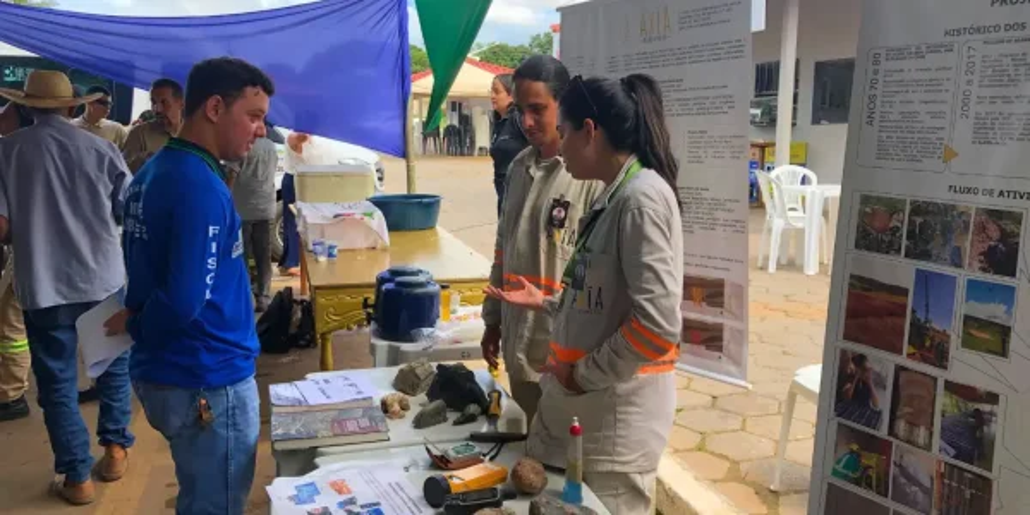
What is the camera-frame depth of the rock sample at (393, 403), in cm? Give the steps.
Edges: (380, 405), (410, 405)
Actual size parallel to the image plane ≈ 8.2 cm
Size in pixels = 410 - 380 = 30 px
Focal length ≈ 770 px
Distance from the camera = focal length × actual size / size in pixels = 770 × 8.2 / 30 = 210.5 cm
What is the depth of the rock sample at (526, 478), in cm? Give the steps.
Edges: (509, 477), (547, 477)
Actual size parallel to the image plane ≈ 7.9 cm
Size in pixels = 547 - 509 = 38 px
Distance from the camera = focal length × actual size / size in pixels = 770 × 7.9 / 38 = 160.1 cm
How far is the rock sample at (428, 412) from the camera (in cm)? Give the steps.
Edges: (412, 421), (447, 411)
Actual size parallel to the image plane ≈ 9.4 cm
Size in pixels = √((447 - 412)² + (421 - 411)²) = 36 px
Distance from the camera = focal length × actual size / size in pixels = 770 × 9.4 / 36 = 201.1 cm
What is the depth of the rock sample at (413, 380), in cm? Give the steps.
Edges: (393, 379), (433, 379)
Actual size parallel to the image plane ≈ 11.5 cm
Size in pixels = 433 - 393 = 40 px
Distance from the camera = focal length × actual size / size in pixels = 770 × 11.5 / 40 = 221.4 cm
